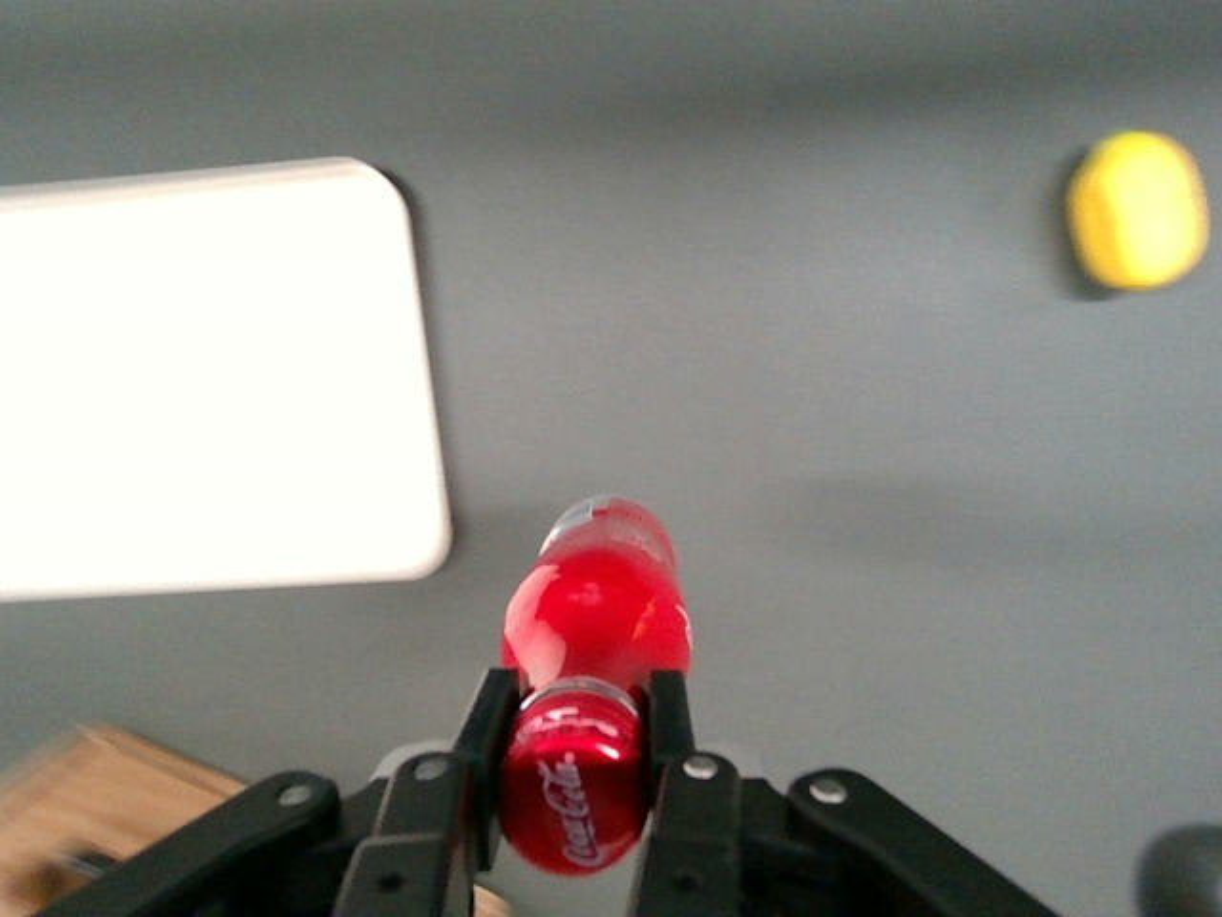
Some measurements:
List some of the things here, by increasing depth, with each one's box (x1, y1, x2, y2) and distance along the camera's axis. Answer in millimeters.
yellow lemon: [1065, 132, 1209, 290]; 390 mm
white rectangular board: [0, 159, 451, 602]; 481 mm

